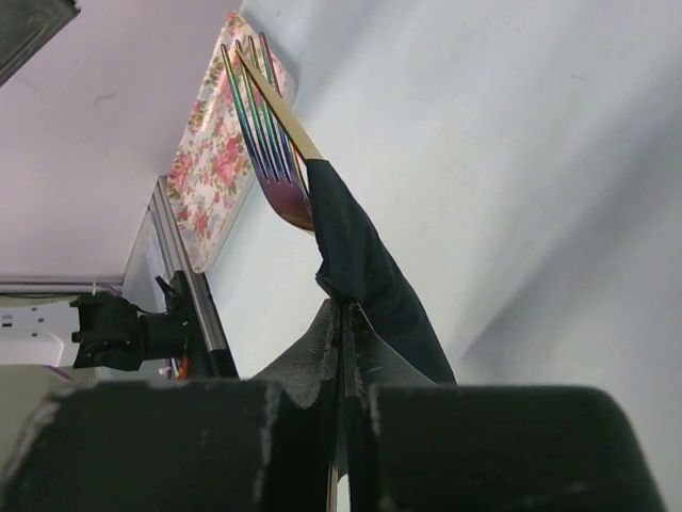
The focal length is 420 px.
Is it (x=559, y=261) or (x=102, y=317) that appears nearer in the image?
(x=559, y=261)

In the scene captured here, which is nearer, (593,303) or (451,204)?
(593,303)

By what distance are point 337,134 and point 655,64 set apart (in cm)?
24.4

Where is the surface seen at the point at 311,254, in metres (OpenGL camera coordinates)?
(-0.033, 0.004, -0.405)

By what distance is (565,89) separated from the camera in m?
0.24

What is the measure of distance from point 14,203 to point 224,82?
1.391 feet

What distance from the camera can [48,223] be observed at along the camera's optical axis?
28.89 inches

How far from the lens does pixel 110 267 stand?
2.847 feet

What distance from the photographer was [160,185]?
2.458ft

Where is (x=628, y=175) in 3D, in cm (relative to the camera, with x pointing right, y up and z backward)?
(14.6, 4.3, -21.3)

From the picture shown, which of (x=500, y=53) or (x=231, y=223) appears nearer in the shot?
(x=500, y=53)

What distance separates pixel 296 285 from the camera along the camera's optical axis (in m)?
0.42

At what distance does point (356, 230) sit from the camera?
139mm

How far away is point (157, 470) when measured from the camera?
0.03 meters

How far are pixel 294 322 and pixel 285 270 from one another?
0.06m

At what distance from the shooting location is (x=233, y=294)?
51.7 centimetres

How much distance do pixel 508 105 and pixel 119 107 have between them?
0.60m

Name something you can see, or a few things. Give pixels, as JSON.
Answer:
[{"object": "utensils", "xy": [266, 96]}]
